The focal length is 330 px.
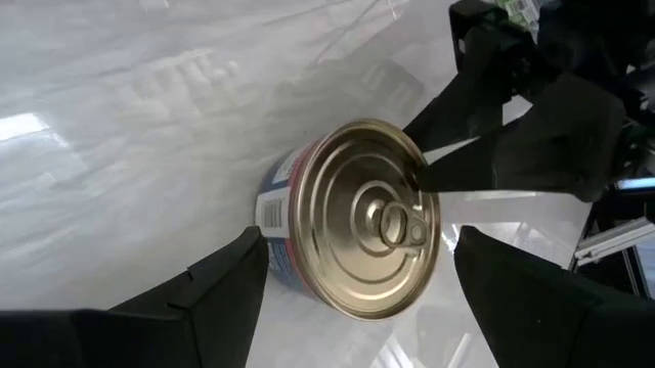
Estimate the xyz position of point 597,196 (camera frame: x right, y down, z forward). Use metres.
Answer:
(0.123, 0.004, 0.151)

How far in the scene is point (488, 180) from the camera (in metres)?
0.152

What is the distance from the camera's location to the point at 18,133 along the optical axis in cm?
10.6

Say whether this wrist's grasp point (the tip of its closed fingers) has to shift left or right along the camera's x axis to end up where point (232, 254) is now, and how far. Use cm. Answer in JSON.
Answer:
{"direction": "left", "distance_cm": 3.5}

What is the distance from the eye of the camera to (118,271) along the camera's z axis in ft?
0.387

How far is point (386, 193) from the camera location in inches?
5.70

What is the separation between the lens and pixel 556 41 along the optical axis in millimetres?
162

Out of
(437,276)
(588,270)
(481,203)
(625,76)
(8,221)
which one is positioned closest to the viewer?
(8,221)

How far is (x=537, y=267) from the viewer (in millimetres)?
74

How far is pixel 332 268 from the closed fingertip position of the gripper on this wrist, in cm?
2.1

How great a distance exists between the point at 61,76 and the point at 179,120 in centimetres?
4.0

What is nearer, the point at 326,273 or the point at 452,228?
the point at 326,273

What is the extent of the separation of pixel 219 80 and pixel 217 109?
14mm

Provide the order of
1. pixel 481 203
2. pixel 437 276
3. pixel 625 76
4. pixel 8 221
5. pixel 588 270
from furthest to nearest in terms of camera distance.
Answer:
pixel 588 270 → pixel 481 203 → pixel 437 276 → pixel 625 76 → pixel 8 221

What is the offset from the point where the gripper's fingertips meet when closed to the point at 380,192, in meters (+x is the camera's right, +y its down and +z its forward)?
(0.011, -0.017, 0.033)

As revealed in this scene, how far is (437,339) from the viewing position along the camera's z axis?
0.226 m

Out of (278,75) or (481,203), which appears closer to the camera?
(278,75)

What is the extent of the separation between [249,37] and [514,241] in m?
0.290

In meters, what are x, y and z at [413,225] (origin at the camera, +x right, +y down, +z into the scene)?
(0.038, 0.017, 0.150)

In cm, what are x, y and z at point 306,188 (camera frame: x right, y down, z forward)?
(-0.9, 0.0, 12.2)

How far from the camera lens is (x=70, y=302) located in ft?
0.358

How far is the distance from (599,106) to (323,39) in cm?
13.7

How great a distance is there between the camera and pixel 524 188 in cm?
15.6

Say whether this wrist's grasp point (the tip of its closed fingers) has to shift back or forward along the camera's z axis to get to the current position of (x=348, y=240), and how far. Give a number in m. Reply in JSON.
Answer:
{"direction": "forward", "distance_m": 0.021}

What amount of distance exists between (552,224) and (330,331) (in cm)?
32.7

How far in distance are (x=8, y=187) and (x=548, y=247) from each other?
0.432 meters

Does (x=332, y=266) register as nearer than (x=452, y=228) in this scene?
Yes
